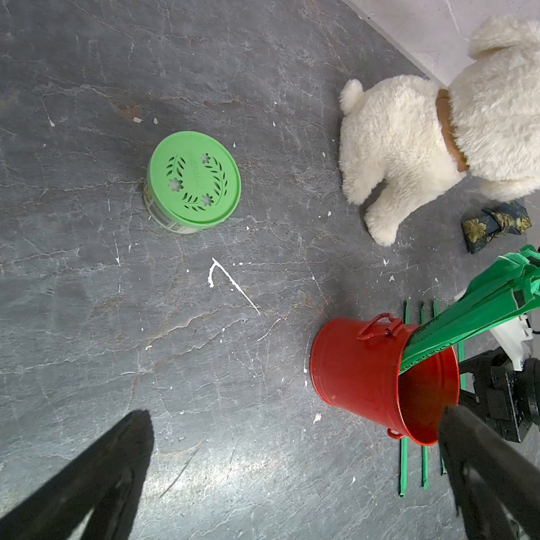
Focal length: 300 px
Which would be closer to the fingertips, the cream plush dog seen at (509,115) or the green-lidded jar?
The green-lidded jar

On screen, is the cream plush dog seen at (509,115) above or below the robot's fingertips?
Above

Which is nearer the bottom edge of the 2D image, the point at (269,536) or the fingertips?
The point at (269,536)

